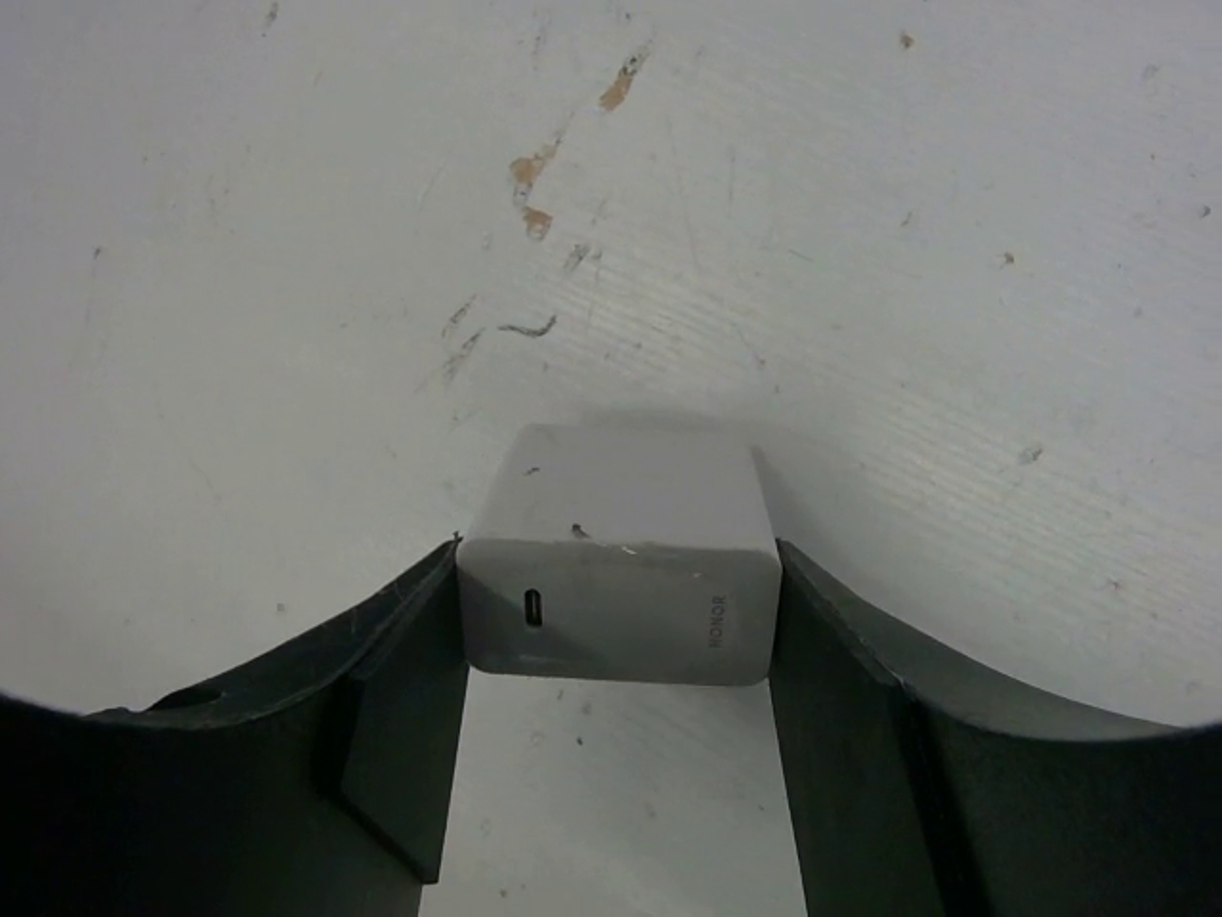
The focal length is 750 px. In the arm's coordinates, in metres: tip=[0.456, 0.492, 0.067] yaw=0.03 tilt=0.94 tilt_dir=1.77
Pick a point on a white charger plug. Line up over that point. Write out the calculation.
White charger plug: at (621, 554)
Where the gripper would land: (619, 560)
Offset right in the image ≈ 0.006 m
Offset up in the image ≈ 0.002 m
Image right, in the arm's axes = (cos(yaw), sin(yaw)) = (cos(0.03), sin(0.03)) = (1.000, 0.030)
Image up, in the arm's axes = (-sin(yaw), cos(yaw)) = (-0.030, 1.000)
Move = offset right × image right + offset up × image up = 0.006 × (1.000, 0.030) + 0.002 × (-0.030, 1.000) = (0.006, 0.002) m
New position = tip + move = (0.456, 0.492) + (0.006, 0.002) = (0.462, 0.494) m
Length of the move = √(0.006² + 0.002²) = 0.006 m
Lined up to begin with (within 0.02 m)? 0.006 < 0.02, so yes
